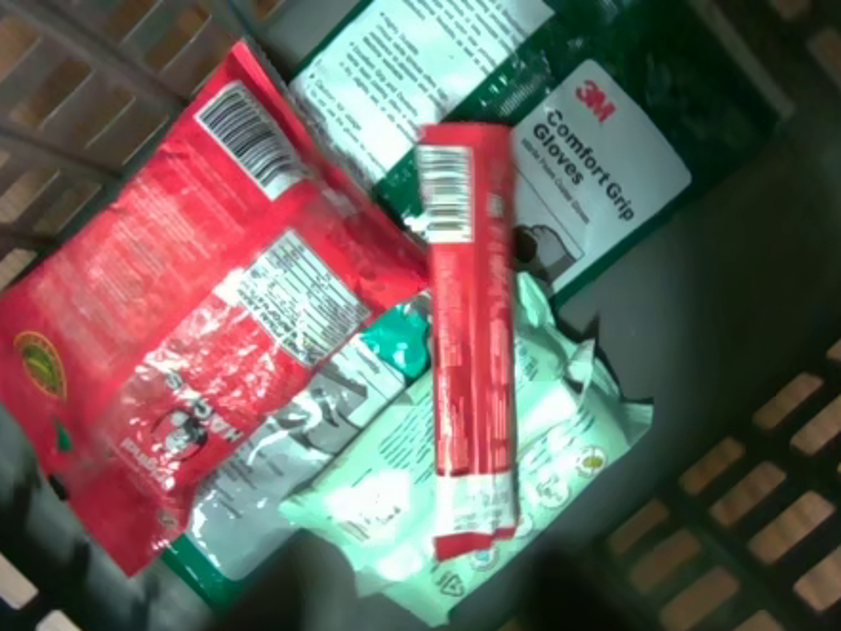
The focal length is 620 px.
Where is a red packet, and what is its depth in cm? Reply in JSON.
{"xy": [462, 149], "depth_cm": 20.2}
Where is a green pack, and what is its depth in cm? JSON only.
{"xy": [628, 101], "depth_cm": 22.7}
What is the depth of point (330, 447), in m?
0.249
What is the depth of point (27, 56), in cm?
15.9
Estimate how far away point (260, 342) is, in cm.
21.2
